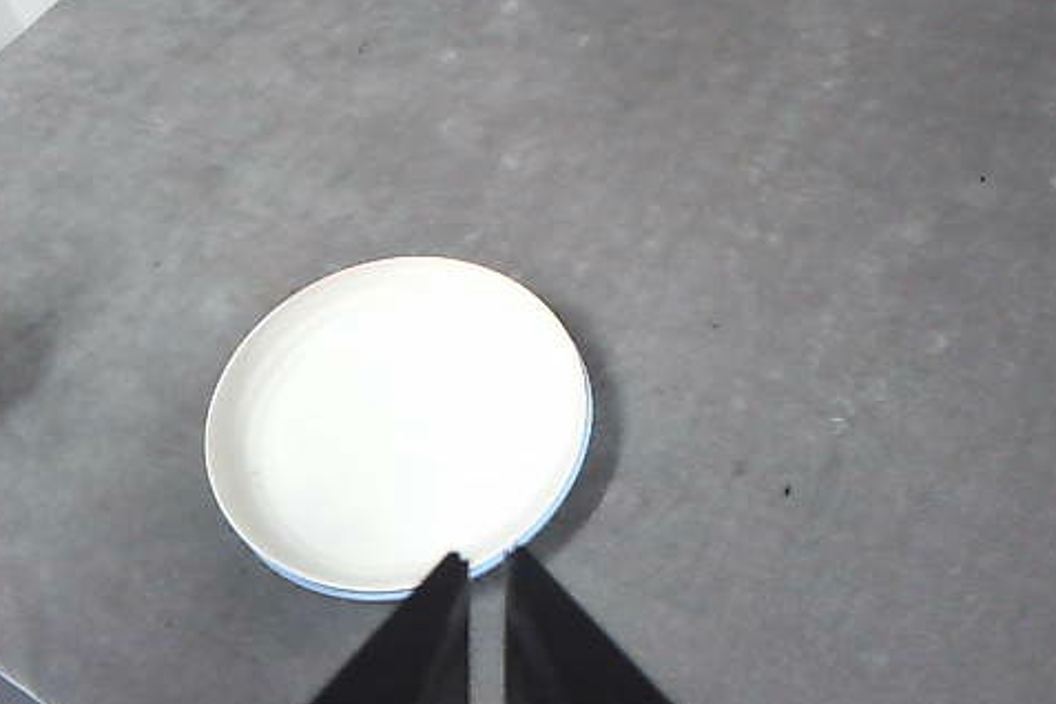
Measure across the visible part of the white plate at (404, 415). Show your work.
Actual size ~ 20.6 cm
Opposite edges: (210, 481), (586, 370)
Apparent size = sqrt((586 - 210)**2 + (481 - 370)**2) = 392 px
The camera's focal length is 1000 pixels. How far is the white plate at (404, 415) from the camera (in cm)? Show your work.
Depth = focal length * actual size / apparent size = 1000 * 20.6 / 392 = 52.6 cm
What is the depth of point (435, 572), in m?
0.116
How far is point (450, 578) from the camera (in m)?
0.111
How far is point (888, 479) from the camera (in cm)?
47.5
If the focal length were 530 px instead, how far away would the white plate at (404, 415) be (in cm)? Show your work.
Depth = focal length * actual size / apparent size = 530 * 20.6 / 392 = 27.9 cm
